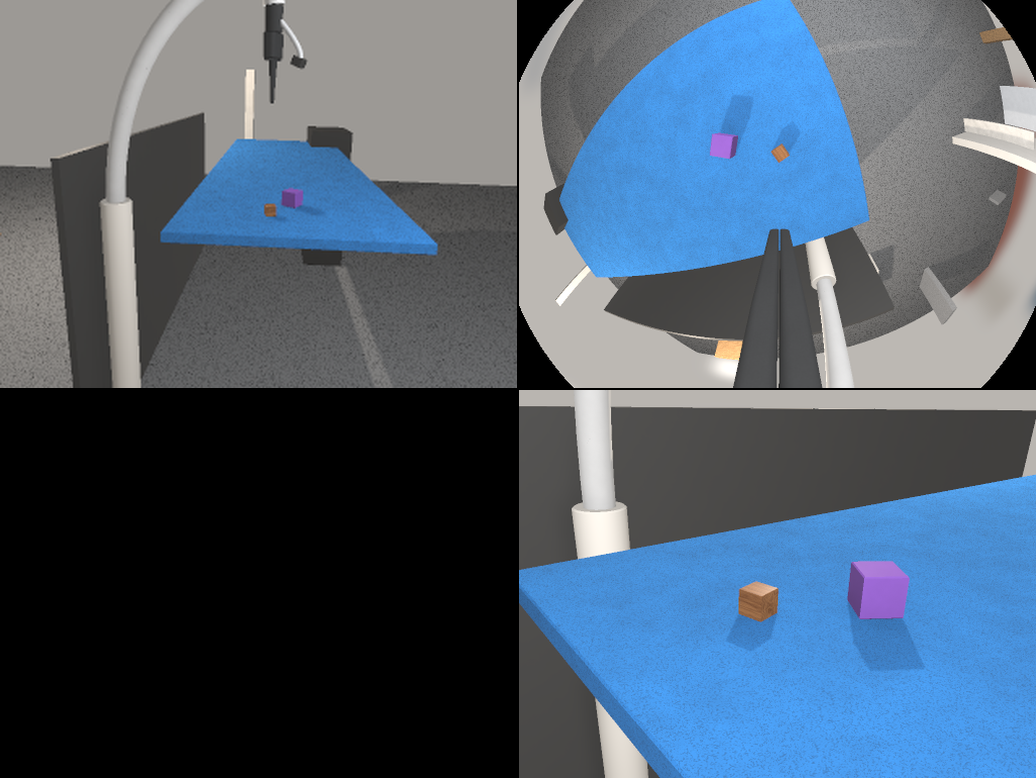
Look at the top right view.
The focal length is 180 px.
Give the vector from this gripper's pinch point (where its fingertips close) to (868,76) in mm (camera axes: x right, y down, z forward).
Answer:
(675, -896, 857)

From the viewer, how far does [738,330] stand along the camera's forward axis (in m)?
0.51

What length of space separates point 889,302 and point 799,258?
46.0cm

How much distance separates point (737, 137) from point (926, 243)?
232.5 cm

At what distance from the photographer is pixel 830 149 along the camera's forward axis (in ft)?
1.30

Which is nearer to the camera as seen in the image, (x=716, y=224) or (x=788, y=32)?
(x=788, y=32)

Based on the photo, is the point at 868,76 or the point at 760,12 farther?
the point at 868,76

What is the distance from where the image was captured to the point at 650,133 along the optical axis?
38.9cm

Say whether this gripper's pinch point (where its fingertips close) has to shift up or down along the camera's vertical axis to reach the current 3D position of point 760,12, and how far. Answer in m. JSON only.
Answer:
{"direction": "up", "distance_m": 0.472}

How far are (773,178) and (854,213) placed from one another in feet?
0.81

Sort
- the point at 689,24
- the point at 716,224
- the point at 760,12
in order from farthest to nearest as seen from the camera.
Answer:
the point at 689,24 → the point at 716,224 → the point at 760,12

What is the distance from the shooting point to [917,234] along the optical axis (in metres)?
1.46

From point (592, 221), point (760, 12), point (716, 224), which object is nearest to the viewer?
point (760, 12)

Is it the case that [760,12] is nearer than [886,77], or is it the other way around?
[760,12]

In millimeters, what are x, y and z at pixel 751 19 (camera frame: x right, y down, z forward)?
(-66, -427, 274)

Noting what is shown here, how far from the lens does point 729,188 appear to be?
443 millimetres

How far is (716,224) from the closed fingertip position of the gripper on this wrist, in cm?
42.1

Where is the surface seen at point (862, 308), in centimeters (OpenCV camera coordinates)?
(27.3, 36.7, 43.0)

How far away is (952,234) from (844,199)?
246.5 centimetres

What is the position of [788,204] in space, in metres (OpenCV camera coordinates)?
(0.030, 0.028, 0.454)

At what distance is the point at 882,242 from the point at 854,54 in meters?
1.70

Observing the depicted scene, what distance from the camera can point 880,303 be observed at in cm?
41.3

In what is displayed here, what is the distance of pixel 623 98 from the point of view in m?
0.34

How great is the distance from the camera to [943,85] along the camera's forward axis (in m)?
0.87

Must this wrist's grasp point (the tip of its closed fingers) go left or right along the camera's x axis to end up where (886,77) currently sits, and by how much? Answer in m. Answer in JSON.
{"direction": "right", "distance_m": 0.832}

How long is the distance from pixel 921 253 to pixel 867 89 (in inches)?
77.16

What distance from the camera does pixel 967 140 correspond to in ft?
2.79
